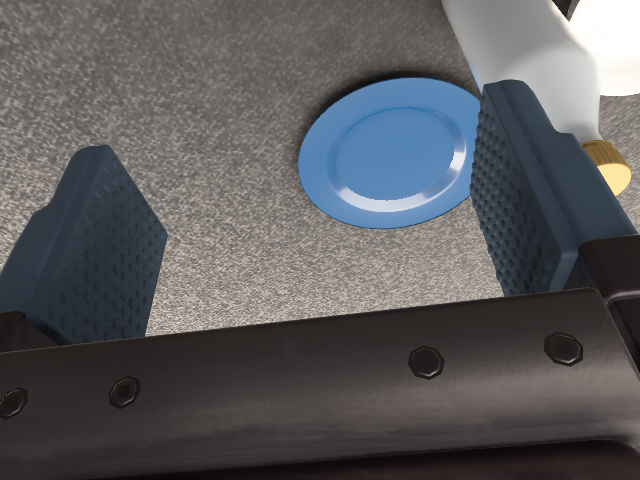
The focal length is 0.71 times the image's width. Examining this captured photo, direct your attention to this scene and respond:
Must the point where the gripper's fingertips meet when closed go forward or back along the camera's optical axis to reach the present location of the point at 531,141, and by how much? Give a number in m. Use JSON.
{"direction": "back", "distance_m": 0.035}

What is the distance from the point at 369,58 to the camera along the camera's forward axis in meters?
0.470

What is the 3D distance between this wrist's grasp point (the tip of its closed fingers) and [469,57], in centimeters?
27.8

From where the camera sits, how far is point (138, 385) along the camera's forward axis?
67 mm

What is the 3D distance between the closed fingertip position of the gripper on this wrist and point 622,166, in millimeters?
201

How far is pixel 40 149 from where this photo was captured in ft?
1.787

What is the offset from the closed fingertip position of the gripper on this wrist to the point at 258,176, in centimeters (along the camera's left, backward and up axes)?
(7.4, -46.2, 6.2)

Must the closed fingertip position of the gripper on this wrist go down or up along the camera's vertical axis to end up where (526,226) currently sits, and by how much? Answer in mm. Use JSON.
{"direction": "down", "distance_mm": 17}

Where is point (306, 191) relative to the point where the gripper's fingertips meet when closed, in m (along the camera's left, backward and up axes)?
(0.012, -0.463, 0.043)

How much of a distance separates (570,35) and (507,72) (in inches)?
1.74

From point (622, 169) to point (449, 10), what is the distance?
22.4 centimetres

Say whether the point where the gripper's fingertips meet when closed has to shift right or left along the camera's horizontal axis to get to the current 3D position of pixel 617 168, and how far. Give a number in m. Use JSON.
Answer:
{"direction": "right", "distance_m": 0.163}

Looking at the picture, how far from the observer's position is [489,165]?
111 mm

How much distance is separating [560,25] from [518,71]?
0.046 meters

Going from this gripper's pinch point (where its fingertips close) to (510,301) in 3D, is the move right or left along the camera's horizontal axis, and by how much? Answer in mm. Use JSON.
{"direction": "right", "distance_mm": 32}

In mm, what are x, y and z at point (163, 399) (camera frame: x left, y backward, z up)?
(22, -65, -23)

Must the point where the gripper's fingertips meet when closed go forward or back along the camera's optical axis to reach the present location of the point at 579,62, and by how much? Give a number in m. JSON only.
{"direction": "forward", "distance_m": 0.150}

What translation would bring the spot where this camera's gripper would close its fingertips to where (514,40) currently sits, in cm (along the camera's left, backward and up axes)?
(-13.2, -17.2, 11.1)

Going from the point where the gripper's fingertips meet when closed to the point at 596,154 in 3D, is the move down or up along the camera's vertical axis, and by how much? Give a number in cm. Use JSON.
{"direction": "up", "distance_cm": 2.6}

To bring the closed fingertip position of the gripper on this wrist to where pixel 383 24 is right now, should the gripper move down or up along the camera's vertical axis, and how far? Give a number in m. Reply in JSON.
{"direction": "up", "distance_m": 0.187}
